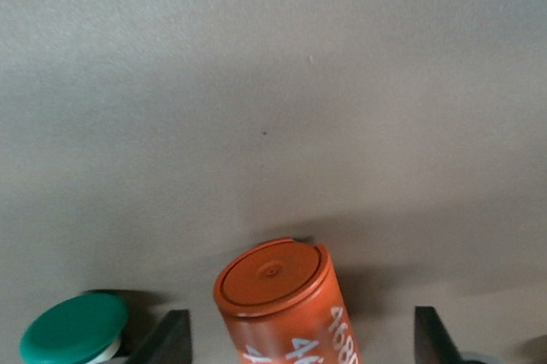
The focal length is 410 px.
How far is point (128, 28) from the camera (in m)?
0.142
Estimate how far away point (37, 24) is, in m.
0.142
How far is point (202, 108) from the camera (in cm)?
15.1
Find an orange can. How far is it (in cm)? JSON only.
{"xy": [295, 340], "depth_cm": 14.2}
